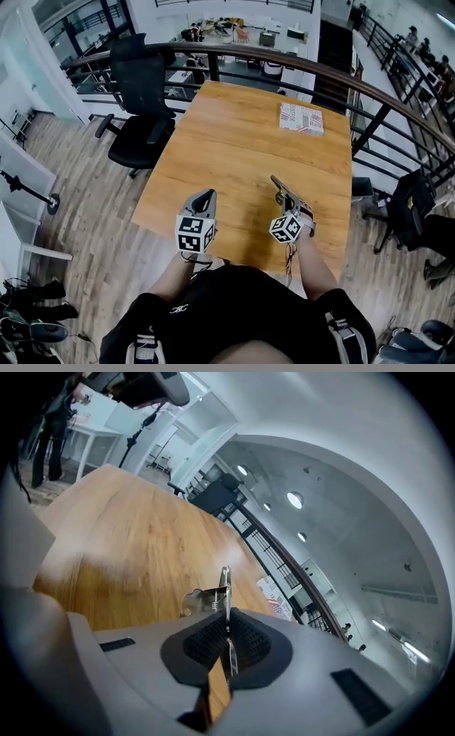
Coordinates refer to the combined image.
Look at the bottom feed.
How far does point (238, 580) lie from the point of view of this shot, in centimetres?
Roughly 43.5 cm.

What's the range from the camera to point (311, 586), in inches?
Roughly 27.4 in.

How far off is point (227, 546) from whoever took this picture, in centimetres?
Roughly 60.2 cm.

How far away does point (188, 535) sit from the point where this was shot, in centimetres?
Roughly 38.1 cm.

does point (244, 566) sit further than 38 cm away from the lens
Yep.

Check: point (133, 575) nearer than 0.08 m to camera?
Nope.

